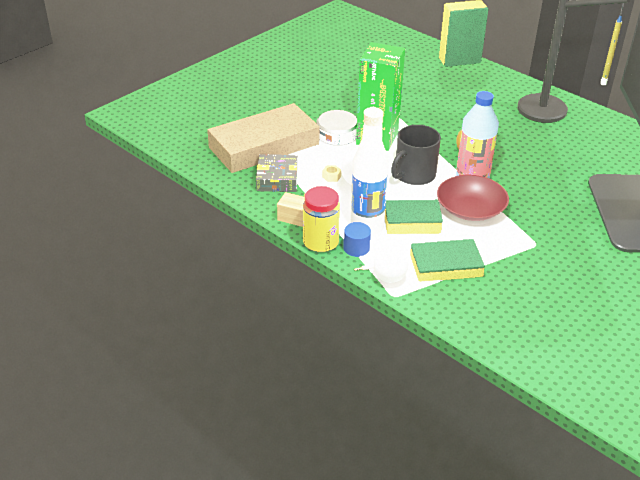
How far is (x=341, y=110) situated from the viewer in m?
1.752

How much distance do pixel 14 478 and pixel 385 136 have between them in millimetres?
1216

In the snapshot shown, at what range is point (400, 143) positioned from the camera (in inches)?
62.28

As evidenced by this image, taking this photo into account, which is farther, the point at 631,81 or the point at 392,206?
the point at 631,81

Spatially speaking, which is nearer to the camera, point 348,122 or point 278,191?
point 278,191

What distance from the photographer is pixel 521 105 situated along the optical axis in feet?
5.954

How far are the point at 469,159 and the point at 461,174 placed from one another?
41 millimetres

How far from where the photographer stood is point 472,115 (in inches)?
60.63

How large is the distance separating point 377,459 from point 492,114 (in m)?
0.972

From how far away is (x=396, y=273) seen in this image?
137.6 centimetres

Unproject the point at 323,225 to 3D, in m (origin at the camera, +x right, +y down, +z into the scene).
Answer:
(0.006, -0.024, 1.422)

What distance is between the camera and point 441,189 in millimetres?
1567

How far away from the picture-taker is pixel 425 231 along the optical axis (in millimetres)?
1501

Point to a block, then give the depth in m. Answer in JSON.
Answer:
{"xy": [291, 209], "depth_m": 1.504}

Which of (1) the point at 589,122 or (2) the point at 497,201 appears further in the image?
(1) the point at 589,122

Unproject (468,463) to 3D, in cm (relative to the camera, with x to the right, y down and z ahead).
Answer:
(36.3, 54.7, 211.0)

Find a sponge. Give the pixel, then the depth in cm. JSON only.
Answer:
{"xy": [446, 260], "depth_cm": 141.5}

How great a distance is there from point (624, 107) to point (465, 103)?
5.919 ft

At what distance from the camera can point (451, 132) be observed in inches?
69.21
